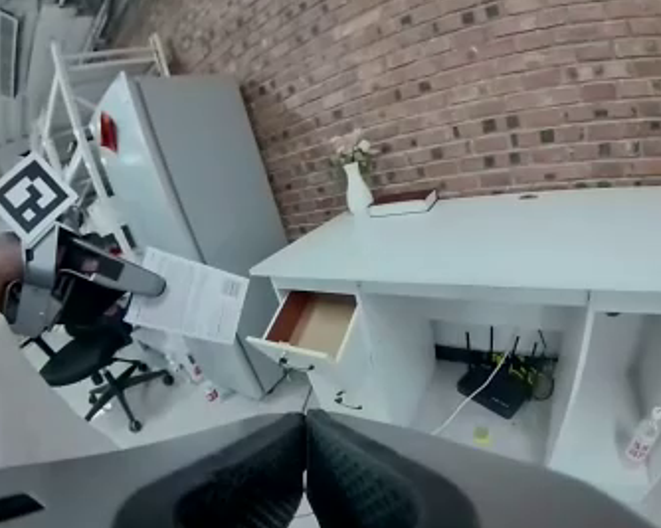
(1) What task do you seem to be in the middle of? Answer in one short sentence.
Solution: I seem to be handling a sheet of paper, perhaps to put it away in the desk.
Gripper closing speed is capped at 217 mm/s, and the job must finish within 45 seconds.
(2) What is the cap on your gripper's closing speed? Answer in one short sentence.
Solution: The gripper's closing speed is capped at 217 mm/s.
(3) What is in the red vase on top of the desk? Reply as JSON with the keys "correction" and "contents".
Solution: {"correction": "The vase is white, not red.", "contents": "pale flowers"}
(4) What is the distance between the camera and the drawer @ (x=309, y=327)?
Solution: 102.5 cm
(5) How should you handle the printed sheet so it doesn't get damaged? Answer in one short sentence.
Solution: Grip it lightly near an edge and move it slowly so it doesn't crease or tear.
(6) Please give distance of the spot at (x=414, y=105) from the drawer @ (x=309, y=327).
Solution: 89.9 cm
